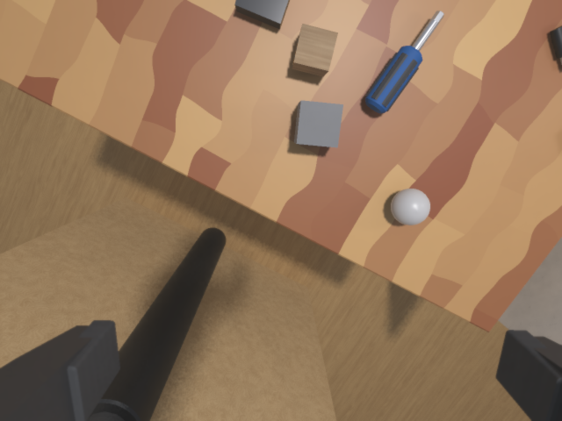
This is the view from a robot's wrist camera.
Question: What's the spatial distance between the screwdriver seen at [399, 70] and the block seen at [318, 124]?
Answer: About 10 cm

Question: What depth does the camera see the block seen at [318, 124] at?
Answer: About 32 cm

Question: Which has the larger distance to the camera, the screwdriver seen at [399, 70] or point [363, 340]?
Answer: Point [363, 340]

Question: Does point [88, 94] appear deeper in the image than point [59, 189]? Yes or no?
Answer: No

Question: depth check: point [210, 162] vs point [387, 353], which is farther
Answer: Point [387, 353]

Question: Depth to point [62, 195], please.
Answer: About 111 cm

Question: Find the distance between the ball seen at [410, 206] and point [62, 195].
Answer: About 115 cm

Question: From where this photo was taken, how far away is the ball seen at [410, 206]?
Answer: About 34 cm

